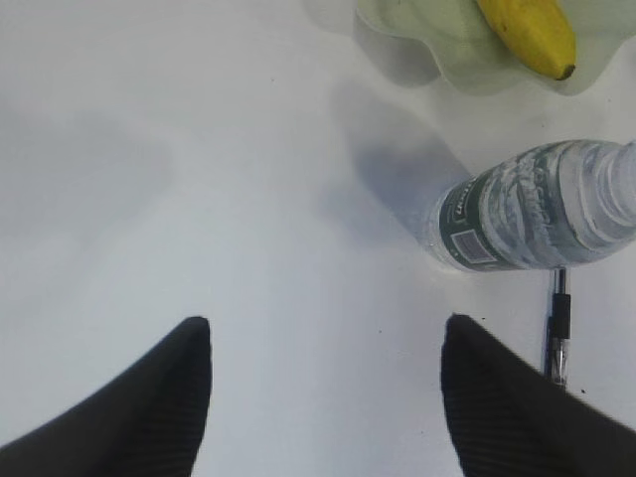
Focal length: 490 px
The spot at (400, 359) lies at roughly 31.8 centimeters from the camera.
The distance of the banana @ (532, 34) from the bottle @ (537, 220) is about 15.4 centimeters.
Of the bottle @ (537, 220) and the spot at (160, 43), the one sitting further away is the spot at (160, 43).
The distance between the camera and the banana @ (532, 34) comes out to 30.9 centimeters.
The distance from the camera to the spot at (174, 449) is 9.4 centimeters.
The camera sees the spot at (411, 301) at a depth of 32.4 centimeters.
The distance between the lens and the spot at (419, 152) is 33.8 centimeters.
